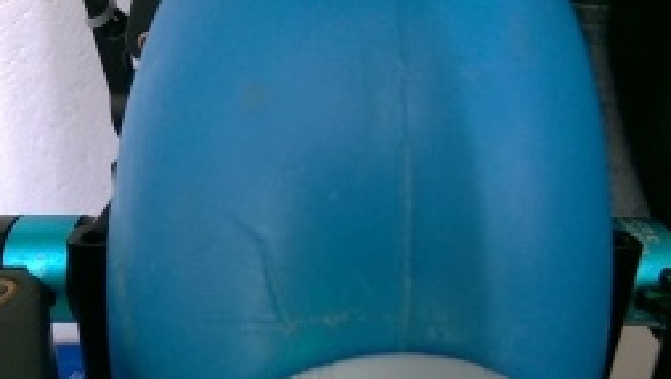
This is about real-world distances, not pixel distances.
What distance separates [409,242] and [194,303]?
0.078 feet

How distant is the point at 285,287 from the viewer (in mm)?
60

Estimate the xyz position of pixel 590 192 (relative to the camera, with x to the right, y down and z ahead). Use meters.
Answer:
(0.029, 0.000, 0.070)

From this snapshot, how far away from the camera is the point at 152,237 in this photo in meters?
0.064

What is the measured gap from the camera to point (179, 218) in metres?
0.063

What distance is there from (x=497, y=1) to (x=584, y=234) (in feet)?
0.093

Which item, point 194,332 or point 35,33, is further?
point 35,33

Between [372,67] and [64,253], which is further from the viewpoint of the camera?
[64,253]

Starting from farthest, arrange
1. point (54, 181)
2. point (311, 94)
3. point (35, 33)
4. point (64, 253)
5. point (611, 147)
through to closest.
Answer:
point (611, 147) → point (54, 181) → point (35, 33) → point (64, 253) → point (311, 94)

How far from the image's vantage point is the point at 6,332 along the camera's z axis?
6.3 cm

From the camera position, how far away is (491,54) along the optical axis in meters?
0.065

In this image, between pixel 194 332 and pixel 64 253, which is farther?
pixel 64 253

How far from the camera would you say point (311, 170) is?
60 mm

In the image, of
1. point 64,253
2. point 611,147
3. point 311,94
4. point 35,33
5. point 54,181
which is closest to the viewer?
point 311,94

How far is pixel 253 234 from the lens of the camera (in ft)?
0.197

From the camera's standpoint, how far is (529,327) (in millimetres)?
64

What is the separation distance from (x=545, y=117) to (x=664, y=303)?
0.039 meters

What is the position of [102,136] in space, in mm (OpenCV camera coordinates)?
(-106, -24, 251)

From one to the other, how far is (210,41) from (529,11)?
0.037 m

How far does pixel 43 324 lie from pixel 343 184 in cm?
4.0

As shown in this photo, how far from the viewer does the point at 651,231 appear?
0.094 meters

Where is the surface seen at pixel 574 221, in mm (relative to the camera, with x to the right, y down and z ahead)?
(26, 4, 68)
